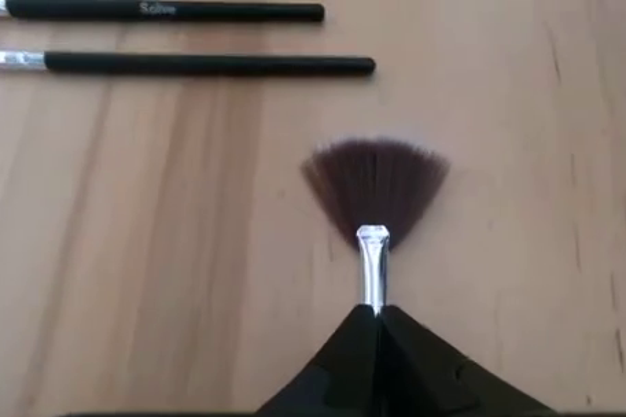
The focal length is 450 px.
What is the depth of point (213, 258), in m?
0.114
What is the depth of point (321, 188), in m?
0.120
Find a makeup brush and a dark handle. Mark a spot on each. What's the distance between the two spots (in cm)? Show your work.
Makeup brush: at (376, 177), depth ≈ 11.9 cm
Dark handle: at (110, 63), depth ≈ 13.4 cm
Offset across the image ≈ 8.8 cm
Depth offset = 13.4 − 11.9 = 1.5 cm
Straight-line distance = √(offset across the image² + depth offset²) = √(8.8² + 1.5²) = 8.9 cm
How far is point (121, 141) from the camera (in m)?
0.129
